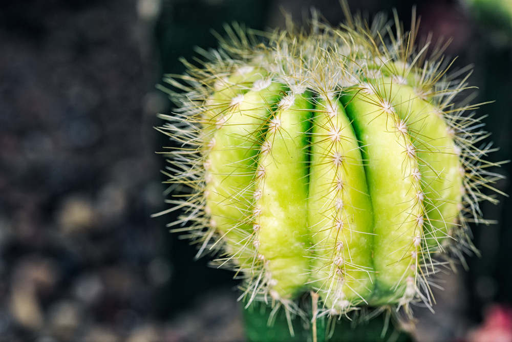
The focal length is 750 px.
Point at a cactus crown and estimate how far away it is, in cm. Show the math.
Pixel: (327, 163)
Opposite edges: (161, 127), (493, 201)
Size in the image = √((493 − 161)² + (201 − 127)²) = 340 px
True size ≈ 6.3 cm
Distance = focal length × true size ÷ size in the image = 750 × 6.3 ÷ 340 = 13.9 cm
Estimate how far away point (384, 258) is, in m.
0.13
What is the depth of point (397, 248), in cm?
13.3
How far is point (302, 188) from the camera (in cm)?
13.3
